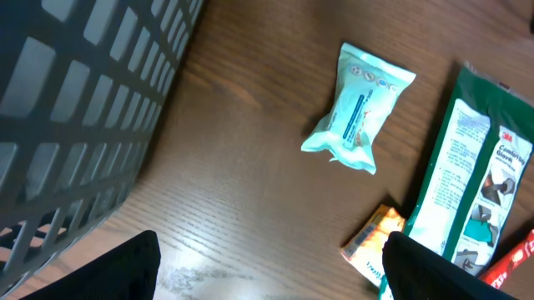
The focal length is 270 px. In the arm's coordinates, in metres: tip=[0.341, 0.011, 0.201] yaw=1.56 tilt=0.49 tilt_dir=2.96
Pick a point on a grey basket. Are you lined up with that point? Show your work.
Grey basket: pixel (92, 55)
Where the gripper would land: (251, 185)
Gap right in the picture ≈ -0.075 m
Gap up in the picture ≈ 0.075 m
Picture right, in the arm's axes = (cos(yaw), sin(yaw)) = (cos(1.56), sin(1.56)) = (0.011, 1.000)
Picture up, in the arm's axes = (-sin(yaw), cos(yaw)) = (-1.000, 0.011)
Move = gap right × picture right + gap up × picture up = -0.075 × (0.011, 1.000) + 0.075 × (-1.000, 0.011) = (-0.076, -0.074) m
New position = tip + move = (0.341, 0.011) + (-0.076, -0.074) = (0.265, -0.063) m
Length of the move = √((-0.076)² + (-0.074)²) = 0.106 m
Lined up (within 0.02 m)? 0.106 ≥ 0.02, so no
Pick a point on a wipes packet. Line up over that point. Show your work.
Wipes packet: pixel (373, 82)
Where the gripper would land: (251, 185)
Gap right in the picture ≈ 0.125 m
Gap up in the picture ≈ 0.112 m
Picture right, in the arm's axes = (cos(yaw), sin(yaw)) = (cos(1.56), sin(1.56)) = (0.011, 1.000)
Picture up, in the arm's axes = (-sin(yaw), cos(yaw)) = (-1.000, 0.011)
Move = gap right × picture right + gap up × picture up = 0.125 × (0.011, 1.000) + 0.112 × (-1.000, 0.011) = (-0.111, 0.126) m
New position = tip + move = (0.341, 0.011) + (-0.111, 0.126) = (0.230, 0.137) m
Length of the move = √((-0.111)² + 0.126²) = 0.168 m
Lined up to begin with (within 0.02 m)? 0.168 ≥ 0.02, so no
